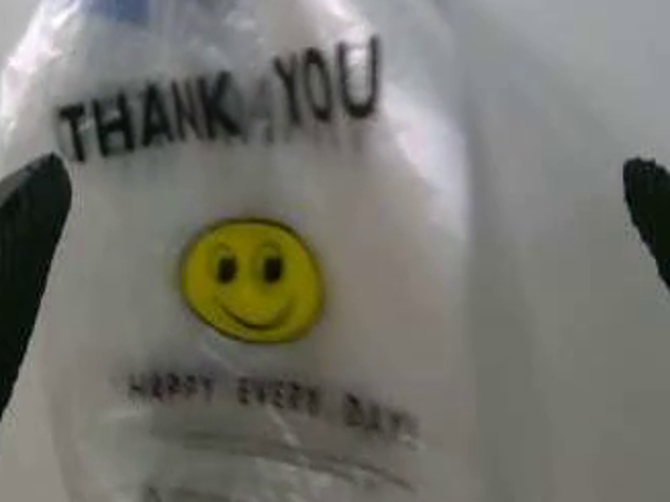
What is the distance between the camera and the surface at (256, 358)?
about 16.8in
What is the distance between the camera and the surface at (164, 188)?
about 16.8in
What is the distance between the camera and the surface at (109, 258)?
about 17.4in
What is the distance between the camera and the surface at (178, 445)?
about 18.4in
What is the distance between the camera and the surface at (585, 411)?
about 17.5in
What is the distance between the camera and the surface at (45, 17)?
about 16.2in
